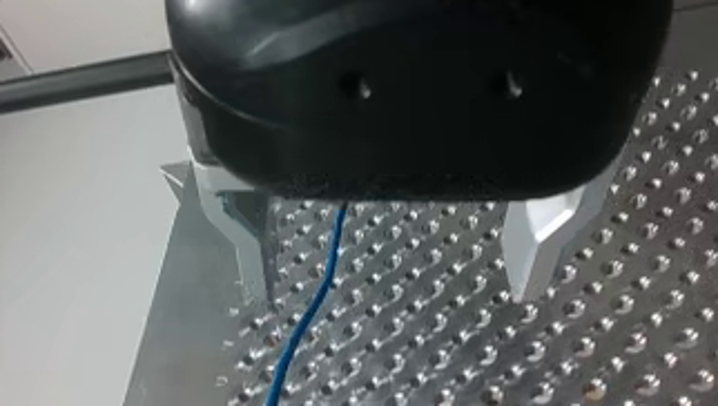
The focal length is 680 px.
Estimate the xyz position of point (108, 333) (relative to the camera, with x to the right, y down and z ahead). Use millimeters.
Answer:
(-491, 255, 1306)

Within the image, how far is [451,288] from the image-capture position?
0.32 m

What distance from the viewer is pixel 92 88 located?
61.1 centimetres

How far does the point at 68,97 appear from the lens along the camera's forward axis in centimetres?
61.8

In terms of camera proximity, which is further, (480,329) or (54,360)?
(54,360)

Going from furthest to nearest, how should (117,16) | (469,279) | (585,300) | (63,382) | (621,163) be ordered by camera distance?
(117,16)
(63,382)
(621,163)
(469,279)
(585,300)

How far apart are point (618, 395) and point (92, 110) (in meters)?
1.83

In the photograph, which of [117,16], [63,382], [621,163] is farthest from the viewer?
[117,16]

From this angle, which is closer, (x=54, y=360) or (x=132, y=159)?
(x=54, y=360)

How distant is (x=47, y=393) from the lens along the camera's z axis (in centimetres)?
123.3

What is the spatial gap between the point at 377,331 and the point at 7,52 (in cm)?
216.1

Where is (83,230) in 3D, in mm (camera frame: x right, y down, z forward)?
(-629, 64, 1535)

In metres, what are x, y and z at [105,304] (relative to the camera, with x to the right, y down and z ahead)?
(-0.516, 0.207, 1.364)

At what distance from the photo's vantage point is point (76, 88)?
612mm

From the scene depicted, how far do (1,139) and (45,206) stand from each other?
0.39 metres

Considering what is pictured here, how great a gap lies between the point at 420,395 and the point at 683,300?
120 mm

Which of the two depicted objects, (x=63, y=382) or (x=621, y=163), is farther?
(x=63, y=382)

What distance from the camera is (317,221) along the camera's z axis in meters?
0.38

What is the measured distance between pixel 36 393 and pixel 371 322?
1.14 m

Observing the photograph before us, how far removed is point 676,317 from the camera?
28.8cm

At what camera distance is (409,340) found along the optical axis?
30.9 centimetres

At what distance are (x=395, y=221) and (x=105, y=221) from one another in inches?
52.06

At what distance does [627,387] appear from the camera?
271mm
